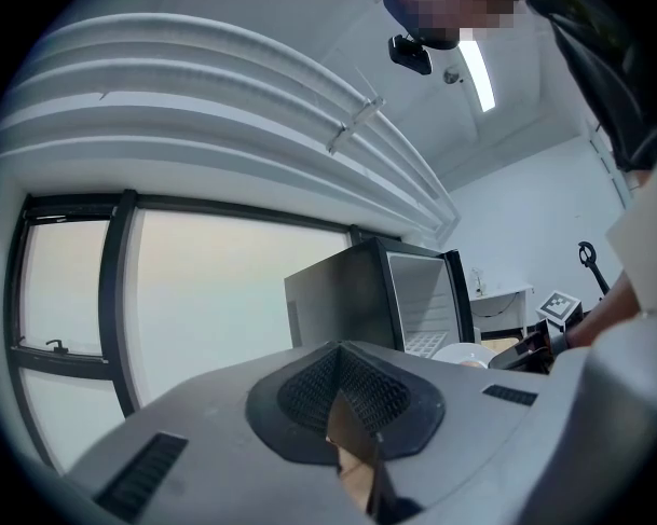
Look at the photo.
[request] Depth reading at pixel (x=425, y=147)?
[reply] 205.0 centimetres
[request] Is pixel (x=284, y=252) less than 240 centimetres away from where the picture was taken? Reply YES or NO.
[reply] YES
[request] I'd like the distance from the camera to pixel (x=258, y=337).
[reply] 83.1 centimetres
[request] Check whether the distance from the camera to pixel (x=259, y=150) is below 200 centimetres. Reply YES or NO.
[reply] YES
[request] From the camera's viewpoint, is pixel (x=249, y=278) closer in than pixel (x=289, y=277)? Reply YES or NO.
[reply] NO
[request] Determine whether pixel (x=384, y=168) is located at a distance greater than 200 centimetres from the camera. Reply YES or NO.
[reply] NO
[request] Estimate the distance that separates pixel (x=284, y=252) and pixel (x=258, y=337).
[reply] 56.1 centimetres
